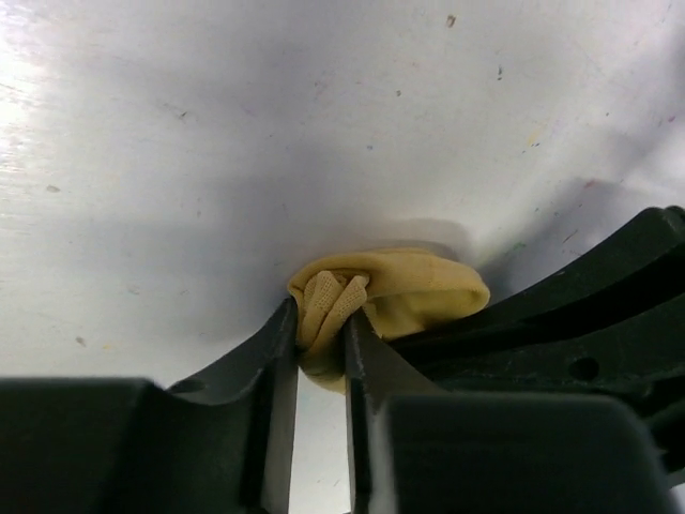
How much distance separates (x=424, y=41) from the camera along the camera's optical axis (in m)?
0.12

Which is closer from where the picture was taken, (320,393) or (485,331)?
(485,331)

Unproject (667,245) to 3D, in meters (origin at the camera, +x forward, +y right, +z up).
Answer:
(0.128, 0.101, 0.004)

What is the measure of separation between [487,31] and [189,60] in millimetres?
83

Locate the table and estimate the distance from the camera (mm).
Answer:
(215, 139), 109 mm

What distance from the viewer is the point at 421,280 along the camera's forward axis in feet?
0.47

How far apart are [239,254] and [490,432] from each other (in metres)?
0.11

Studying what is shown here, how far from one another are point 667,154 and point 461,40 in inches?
5.20

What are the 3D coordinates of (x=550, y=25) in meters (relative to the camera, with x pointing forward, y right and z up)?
(0.126, 0.064, 0.072)

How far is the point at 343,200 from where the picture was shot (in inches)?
5.31

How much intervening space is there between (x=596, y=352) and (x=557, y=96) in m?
0.09

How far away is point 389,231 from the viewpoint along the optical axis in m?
0.15

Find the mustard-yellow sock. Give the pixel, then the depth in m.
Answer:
[412,295], 0.154 m

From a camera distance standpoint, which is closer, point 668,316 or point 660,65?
point 668,316

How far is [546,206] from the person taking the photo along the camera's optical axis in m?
0.17

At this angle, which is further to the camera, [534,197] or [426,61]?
[534,197]

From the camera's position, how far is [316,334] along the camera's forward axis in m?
0.14

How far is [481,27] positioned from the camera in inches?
4.67

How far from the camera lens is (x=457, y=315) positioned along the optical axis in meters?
0.16
